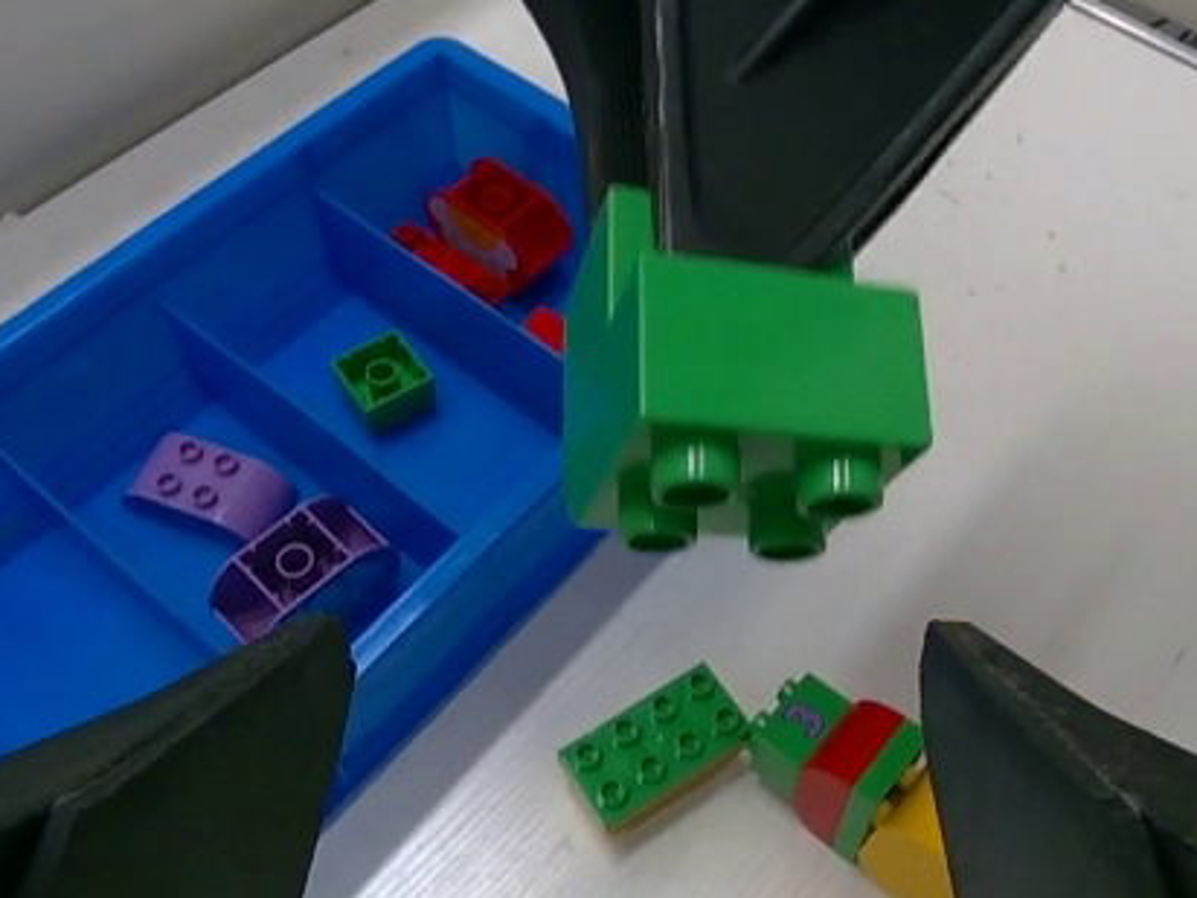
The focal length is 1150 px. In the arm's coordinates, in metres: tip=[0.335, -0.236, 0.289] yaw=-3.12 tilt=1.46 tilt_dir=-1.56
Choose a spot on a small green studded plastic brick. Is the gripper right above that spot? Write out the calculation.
Small green studded plastic brick: at (751, 376)
Going straight down, the gripper lands at: (628, 645)
Gap right in the image ~ 0.011 m
Gap up in the image ~ 0.008 m
Image right, in the arm's axes = (cos(yaw), sin(yaw)) = (cos(-3.12), sin(-3.12)) = (-1.000, -0.022)
Image up, in the arm's axes = (-sin(yaw), cos(yaw)) = (0.022, -1.000)
Move = gap right * image right + gap up * image up = 0.011 * (-1.000, -0.022) + 0.008 * (0.022, -1.000) = (-0.011, -0.008) m
Target = tip + move = (0.335, -0.236) + (-0.011, -0.008) = (0.324, -0.244) m
Distance to move = sqrt((-0.011)**2 + (-0.008)**2) = 0.014 m
Lined up (within 0.02 m)? 0.014 < 0.02, so yes
